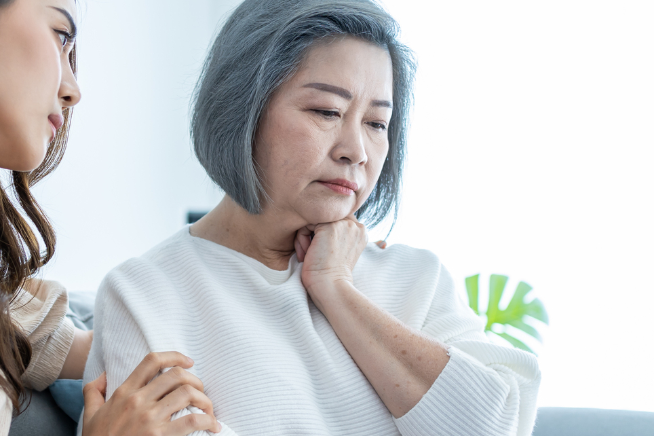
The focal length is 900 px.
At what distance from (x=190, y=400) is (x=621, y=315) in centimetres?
237

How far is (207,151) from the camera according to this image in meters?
1.37

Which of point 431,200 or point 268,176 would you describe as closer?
point 268,176

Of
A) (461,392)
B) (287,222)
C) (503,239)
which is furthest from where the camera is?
(503,239)

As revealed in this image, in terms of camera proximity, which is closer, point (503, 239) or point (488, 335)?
point (488, 335)

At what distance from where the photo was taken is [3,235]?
122 cm

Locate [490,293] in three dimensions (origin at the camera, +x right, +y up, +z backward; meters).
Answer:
(0.51, -0.24, -2.95)

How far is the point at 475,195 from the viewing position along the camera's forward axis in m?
3.40

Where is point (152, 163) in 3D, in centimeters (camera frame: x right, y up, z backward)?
(-72, 23, -363)

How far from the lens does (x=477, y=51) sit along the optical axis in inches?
135

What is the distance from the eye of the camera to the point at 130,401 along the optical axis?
1035mm

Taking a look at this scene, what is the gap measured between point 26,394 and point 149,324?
0.27 m

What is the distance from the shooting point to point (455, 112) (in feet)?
11.3

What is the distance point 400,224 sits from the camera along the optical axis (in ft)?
11.6

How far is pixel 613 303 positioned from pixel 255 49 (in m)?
2.20

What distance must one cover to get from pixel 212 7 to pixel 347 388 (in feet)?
10.3

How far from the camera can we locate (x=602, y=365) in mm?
3147

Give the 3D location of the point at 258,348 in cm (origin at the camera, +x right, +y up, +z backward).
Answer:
(-9, -18, -120)

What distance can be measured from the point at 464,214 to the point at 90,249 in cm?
139

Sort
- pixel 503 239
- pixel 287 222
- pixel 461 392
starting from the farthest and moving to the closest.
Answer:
pixel 503 239 > pixel 287 222 > pixel 461 392

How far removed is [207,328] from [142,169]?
8.03 ft

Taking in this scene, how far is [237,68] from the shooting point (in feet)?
4.31
